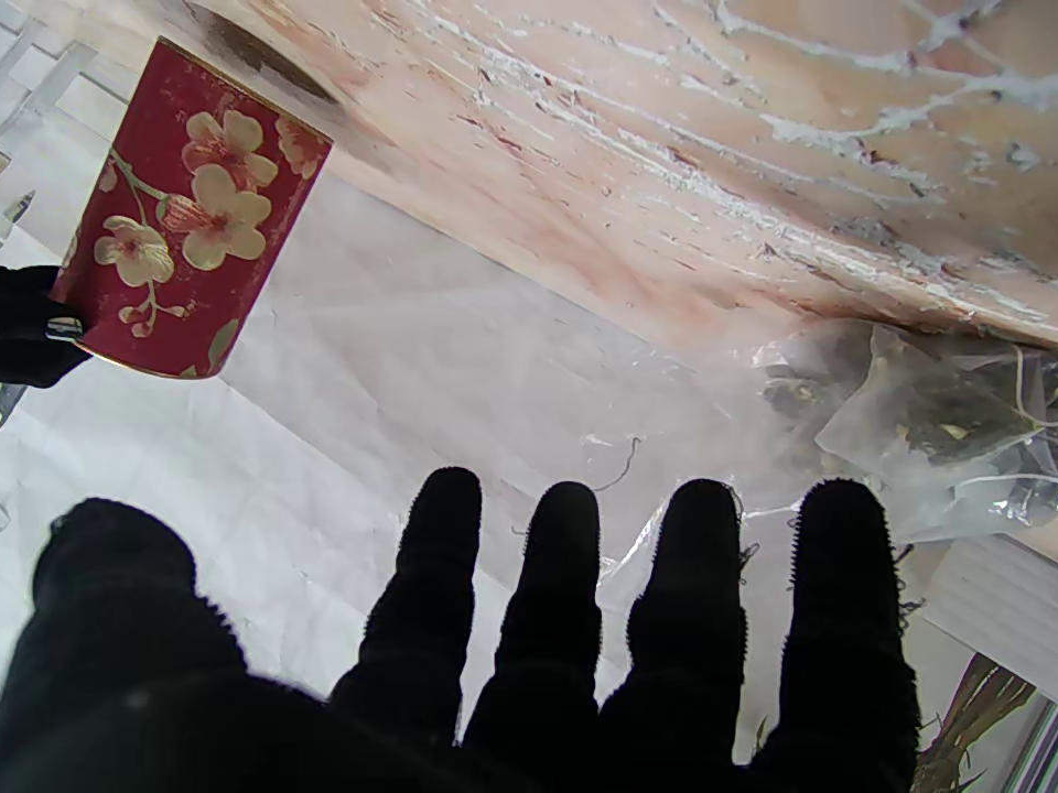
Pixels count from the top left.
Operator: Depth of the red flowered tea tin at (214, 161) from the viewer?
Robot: 12.7 inches
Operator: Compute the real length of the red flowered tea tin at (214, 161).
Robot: 6.6 inches
